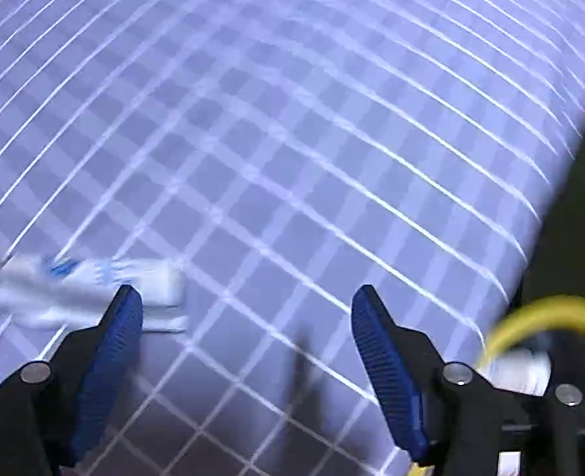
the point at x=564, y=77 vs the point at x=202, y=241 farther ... the point at x=564, y=77
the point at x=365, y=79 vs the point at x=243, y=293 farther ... the point at x=365, y=79
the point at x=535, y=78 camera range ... 9.4 in
